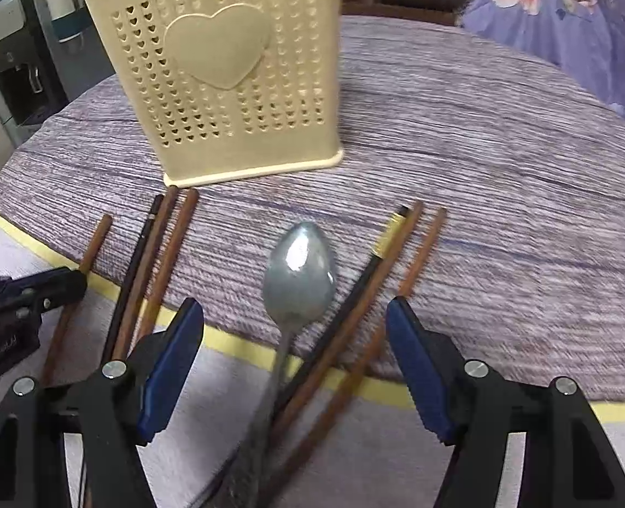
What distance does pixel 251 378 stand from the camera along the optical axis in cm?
14.6

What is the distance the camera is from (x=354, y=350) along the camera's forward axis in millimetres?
151

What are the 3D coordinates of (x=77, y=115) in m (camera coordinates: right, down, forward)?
(-0.300, -0.168, 0.324)

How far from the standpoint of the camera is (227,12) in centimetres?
13.1

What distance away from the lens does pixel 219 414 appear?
0.14 metres

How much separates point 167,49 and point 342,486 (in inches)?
8.84

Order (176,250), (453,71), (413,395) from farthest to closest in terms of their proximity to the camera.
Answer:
1. (453,71)
2. (176,250)
3. (413,395)

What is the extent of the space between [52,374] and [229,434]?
113 mm

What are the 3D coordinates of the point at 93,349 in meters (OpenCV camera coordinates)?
(-0.120, 0.057, 0.153)

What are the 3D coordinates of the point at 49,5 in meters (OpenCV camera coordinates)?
(-0.638, -0.581, 0.447)

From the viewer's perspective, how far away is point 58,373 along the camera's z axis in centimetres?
14.3

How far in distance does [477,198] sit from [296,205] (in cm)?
11.9

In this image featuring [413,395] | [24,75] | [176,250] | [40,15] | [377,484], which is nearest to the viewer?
[413,395]

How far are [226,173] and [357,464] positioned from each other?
0.635 feet

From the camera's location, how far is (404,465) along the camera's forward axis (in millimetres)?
117

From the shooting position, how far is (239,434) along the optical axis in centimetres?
13.0

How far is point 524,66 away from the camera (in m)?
0.32

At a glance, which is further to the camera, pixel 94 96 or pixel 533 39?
pixel 533 39

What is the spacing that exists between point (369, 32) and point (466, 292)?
403mm

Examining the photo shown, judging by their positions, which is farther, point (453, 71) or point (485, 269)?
point (453, 71)

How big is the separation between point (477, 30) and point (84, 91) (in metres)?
1.01

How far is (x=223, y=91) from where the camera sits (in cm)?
17.1

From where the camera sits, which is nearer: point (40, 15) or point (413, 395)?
point (413, 395)
